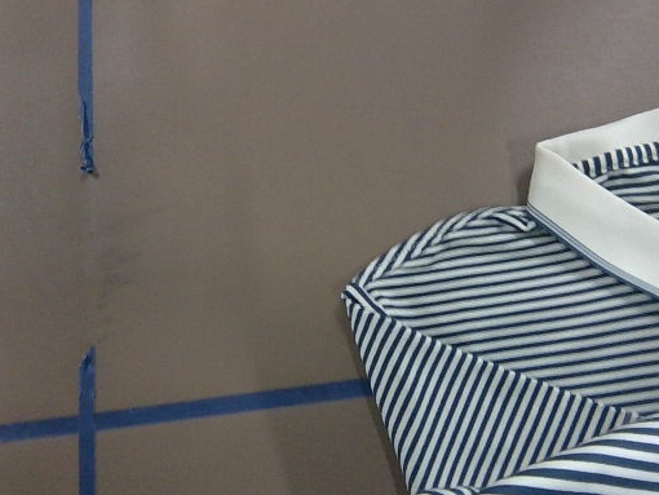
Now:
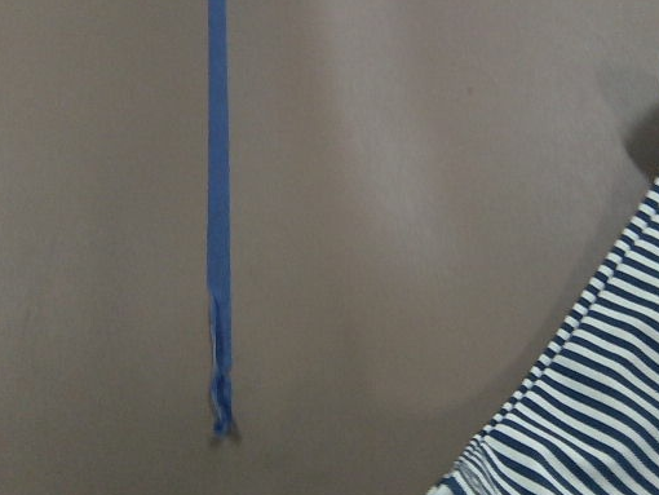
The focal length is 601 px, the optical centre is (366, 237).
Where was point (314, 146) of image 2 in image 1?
[150, 1]
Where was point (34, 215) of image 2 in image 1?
out of view
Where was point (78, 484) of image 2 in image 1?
[8, 209]
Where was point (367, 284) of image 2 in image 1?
[179, 93]
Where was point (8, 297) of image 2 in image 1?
out of view
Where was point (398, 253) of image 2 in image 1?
[199, 73]
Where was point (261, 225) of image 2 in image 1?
[114, 56]
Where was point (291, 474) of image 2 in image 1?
[128, 201]
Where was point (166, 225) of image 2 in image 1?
[52, 57]
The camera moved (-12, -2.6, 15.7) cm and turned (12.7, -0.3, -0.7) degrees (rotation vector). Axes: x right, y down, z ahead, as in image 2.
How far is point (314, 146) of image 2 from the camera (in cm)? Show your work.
In image 1: (150, 1)
Lens distortion: small
Without the rotation = (150, 1) rotated by (-12.7, 0.3, 0.7) degrees = (168, 143)
Shift in x = 168 - 314 = -146 px
Pixels from centre = 168 - 366 = -198 px
Depth = (focal length * move right - pixels from centre * move ahead) / shift = (601 * (-12) - (-198) * 15.7) / (-146) = (-7212 - (-3108.6)) / (-146) = -4103.4 / (-146) = 28.1 cm
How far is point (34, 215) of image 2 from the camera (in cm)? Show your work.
In image 1: out of view, so can't triangulate
Depth by eye: about 27.3 cm
